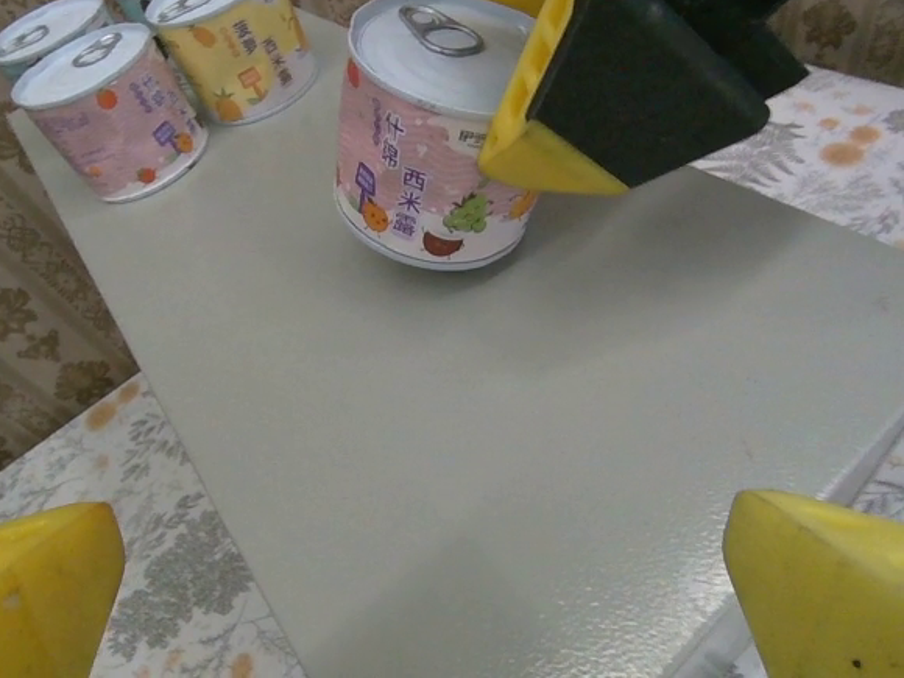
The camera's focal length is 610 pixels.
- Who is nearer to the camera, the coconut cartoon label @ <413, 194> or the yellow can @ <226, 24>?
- The coconut cartoon label.
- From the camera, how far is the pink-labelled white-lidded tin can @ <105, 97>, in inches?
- 11.3 in.
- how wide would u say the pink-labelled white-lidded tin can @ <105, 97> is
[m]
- 0.069 m.
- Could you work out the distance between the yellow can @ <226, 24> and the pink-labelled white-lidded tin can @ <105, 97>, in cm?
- 7.0 cm.
